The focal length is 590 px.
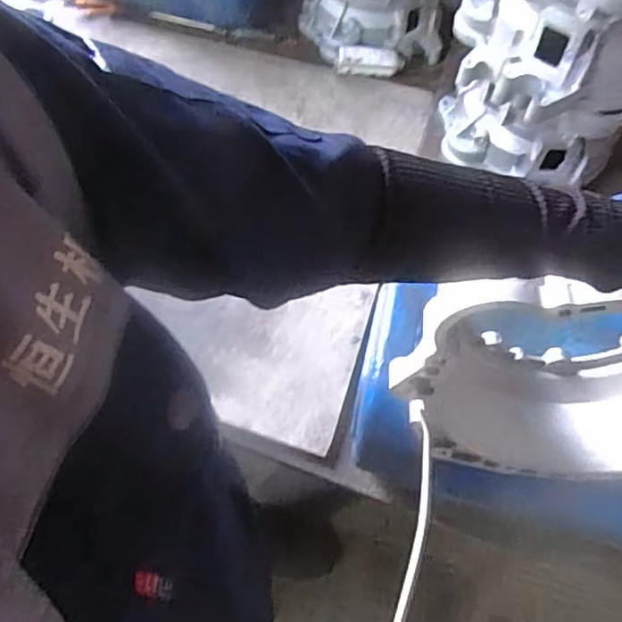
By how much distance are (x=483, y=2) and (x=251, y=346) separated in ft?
2.222

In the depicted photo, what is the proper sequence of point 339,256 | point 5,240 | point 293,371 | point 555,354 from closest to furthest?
point 5,240, point 339,256, point 555,354, point 293,371

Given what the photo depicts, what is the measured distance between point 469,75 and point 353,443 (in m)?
0.621

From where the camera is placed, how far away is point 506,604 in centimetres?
119.8

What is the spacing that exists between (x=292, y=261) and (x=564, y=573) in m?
1.166

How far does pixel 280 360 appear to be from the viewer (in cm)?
100.1

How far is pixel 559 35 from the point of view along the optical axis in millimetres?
817

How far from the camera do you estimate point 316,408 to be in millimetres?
961

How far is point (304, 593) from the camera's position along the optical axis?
4.130 ft

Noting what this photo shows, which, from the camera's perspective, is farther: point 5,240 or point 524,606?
point 524,606

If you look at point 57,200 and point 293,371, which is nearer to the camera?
point 57,200

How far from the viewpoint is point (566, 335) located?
74.5 cm

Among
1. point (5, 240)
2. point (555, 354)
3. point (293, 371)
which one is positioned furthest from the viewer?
point (293, 371)

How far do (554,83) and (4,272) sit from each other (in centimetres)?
88.6

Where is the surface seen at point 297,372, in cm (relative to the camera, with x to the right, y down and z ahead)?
(-2.1, 9.5, 99.2)

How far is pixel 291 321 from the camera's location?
3.349ft

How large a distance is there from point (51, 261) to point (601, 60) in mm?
881

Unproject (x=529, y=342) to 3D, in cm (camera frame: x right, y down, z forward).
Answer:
(26.7, 3.5, 73.6)

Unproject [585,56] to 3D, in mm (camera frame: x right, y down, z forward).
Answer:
(398, -367, 811)

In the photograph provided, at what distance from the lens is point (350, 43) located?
1.237m

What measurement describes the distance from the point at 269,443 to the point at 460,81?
2.196 feet

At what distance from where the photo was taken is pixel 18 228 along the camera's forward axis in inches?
7.00

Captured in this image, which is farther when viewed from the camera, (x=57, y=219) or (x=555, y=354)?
(x=555, y=354)
